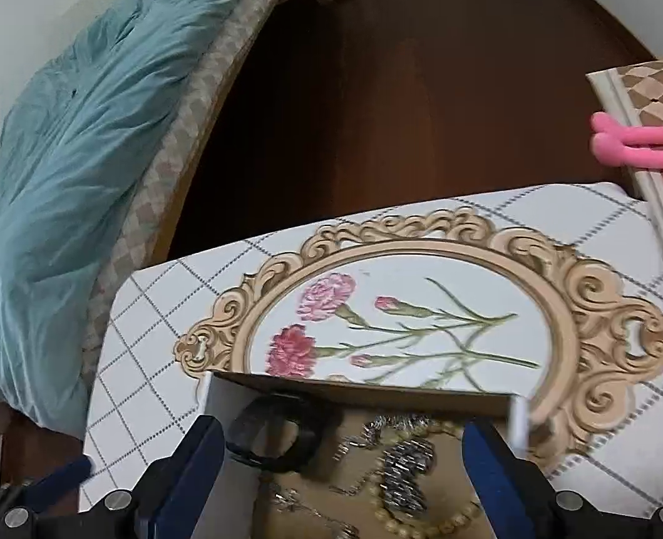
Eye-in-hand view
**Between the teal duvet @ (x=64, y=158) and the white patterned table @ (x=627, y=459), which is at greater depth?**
The teal duvet.

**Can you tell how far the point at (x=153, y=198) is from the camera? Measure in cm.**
About 55.2 cm.

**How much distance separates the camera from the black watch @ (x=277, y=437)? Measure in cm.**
About 25.5 cm.

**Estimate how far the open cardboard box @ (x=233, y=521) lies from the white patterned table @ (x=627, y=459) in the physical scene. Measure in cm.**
About 25.5 cm.

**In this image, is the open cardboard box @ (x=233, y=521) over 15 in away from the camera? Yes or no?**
No.

